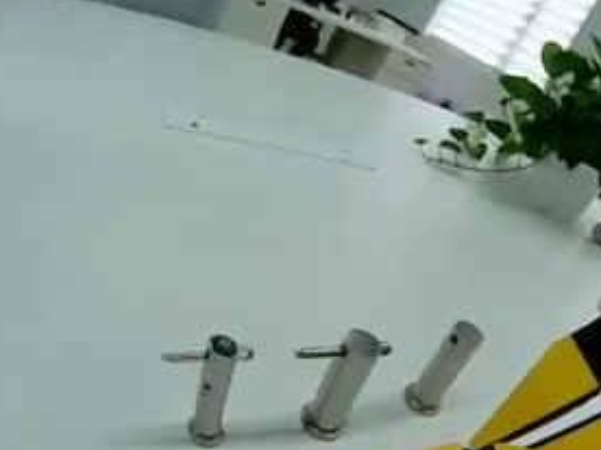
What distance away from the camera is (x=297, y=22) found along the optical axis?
3.744 m

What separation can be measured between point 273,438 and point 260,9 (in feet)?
9.274

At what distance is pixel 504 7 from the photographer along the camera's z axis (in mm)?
3165

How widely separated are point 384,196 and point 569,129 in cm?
41.6

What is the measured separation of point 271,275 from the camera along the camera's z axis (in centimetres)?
34.2

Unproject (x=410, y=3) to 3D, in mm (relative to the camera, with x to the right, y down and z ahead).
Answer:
(965, -2276, 4253)

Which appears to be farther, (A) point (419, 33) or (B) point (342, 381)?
(A) point (419, 33)

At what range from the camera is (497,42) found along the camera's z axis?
125.15 inches

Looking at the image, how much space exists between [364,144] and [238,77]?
0.257 metres

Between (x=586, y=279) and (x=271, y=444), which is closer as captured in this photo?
(x=271, y=444)

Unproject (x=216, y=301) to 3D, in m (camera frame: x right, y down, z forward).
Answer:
(-0.057, 0.048, 0.298)

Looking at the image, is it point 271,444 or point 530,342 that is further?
point 530,342

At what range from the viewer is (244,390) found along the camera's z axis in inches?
9.57

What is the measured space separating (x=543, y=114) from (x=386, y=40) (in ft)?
8.482

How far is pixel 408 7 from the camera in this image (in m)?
4.268

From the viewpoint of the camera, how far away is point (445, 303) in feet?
1.286

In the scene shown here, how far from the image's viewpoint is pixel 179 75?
0.659 metres

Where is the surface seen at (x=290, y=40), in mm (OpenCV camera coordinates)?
(-176, -1595, 3856)

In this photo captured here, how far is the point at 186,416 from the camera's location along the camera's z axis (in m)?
0.217

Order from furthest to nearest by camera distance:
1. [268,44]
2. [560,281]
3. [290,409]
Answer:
[268,44] → [560,281] → [290,409]

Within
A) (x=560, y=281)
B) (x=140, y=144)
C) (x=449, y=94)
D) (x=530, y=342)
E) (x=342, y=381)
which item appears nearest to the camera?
(x=342, y=381)

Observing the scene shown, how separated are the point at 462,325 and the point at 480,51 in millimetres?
3650

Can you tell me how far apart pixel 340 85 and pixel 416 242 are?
650mm
